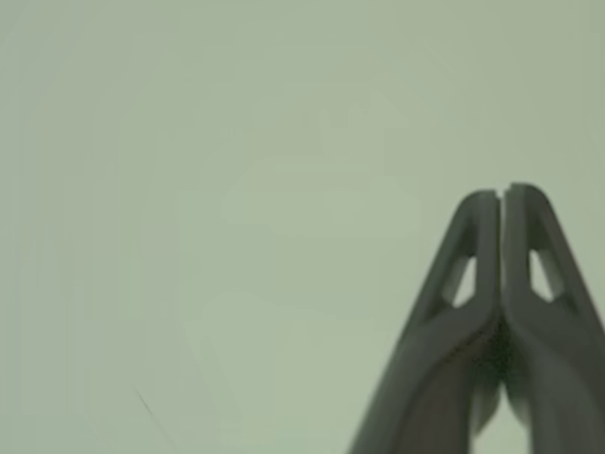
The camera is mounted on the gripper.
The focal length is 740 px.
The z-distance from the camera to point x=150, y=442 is 857 mm.
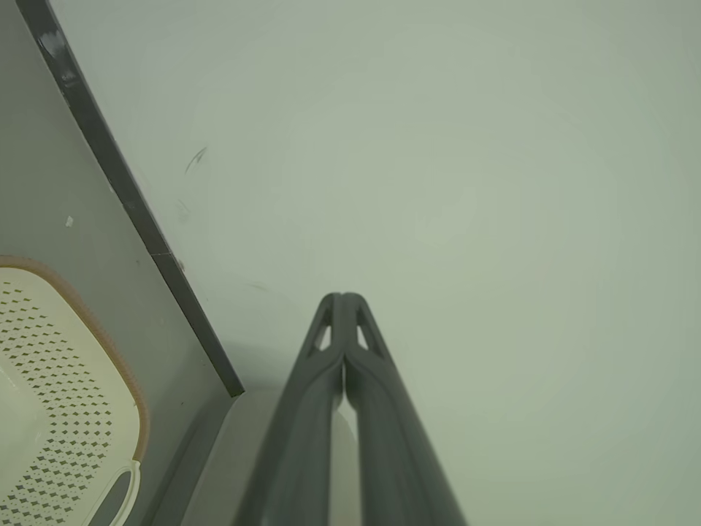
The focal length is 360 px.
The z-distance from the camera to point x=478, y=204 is 494 mm.
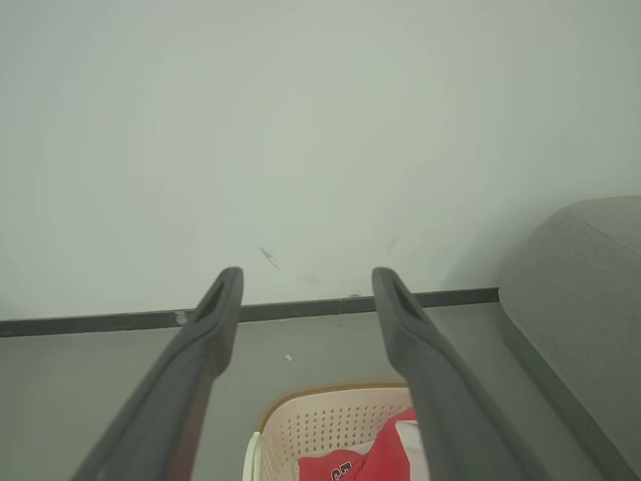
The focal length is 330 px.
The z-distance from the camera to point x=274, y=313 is 745 mm.
